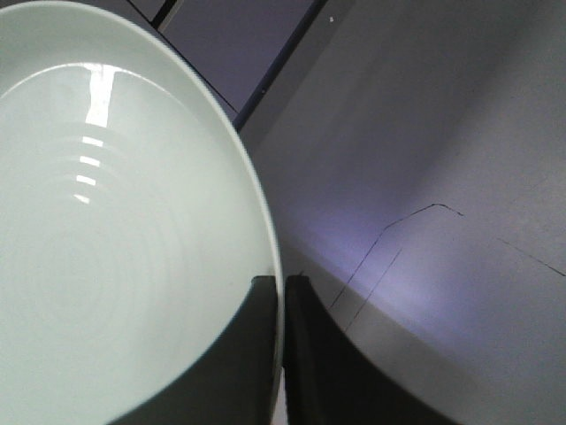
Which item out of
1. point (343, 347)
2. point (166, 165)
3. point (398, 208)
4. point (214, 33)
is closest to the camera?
point (343, 347)

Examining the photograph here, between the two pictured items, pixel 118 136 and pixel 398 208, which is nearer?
pixel 118 136

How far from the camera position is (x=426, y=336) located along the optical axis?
1.02 meters

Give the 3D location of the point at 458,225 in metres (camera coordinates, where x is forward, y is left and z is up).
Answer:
(1.086, -0.435, -0.065)

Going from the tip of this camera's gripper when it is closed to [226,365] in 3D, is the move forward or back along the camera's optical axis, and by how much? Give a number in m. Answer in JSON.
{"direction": "back", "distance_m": 0.046}

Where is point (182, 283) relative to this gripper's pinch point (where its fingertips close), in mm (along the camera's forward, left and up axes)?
(21, 32, 3)

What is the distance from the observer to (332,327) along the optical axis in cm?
8.9

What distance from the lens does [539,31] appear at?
0.82m

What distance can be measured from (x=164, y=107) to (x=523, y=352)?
106.7cm

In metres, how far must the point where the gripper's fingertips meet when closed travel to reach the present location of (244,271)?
0.02

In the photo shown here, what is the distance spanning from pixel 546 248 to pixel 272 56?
822 mm

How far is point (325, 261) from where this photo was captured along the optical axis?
1.17 meters

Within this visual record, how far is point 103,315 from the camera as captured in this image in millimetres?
149

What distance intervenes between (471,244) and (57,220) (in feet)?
3.48

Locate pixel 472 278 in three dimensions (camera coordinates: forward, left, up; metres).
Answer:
(1.043, -0.450, -0.188)

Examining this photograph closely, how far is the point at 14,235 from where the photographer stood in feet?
0.53

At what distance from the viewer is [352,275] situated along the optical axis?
1130 mm

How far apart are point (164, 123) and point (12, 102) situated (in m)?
0.06

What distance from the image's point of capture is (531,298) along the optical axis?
3.264 ft

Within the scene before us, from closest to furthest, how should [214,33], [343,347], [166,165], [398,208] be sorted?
[343,347] < [166,165] < [214,33] < [398,208]

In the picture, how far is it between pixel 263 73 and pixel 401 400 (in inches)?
46.69

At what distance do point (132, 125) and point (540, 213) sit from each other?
1111mm

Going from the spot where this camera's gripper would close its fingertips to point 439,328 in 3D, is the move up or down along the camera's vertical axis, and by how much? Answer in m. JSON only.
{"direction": "down", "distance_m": 0.272}

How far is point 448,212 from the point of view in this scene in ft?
3.62

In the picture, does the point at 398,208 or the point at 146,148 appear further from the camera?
the point at 398,208

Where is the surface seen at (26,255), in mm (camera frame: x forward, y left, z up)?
(159, 92, -20)

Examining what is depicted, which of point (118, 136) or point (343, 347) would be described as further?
point (118, 136)
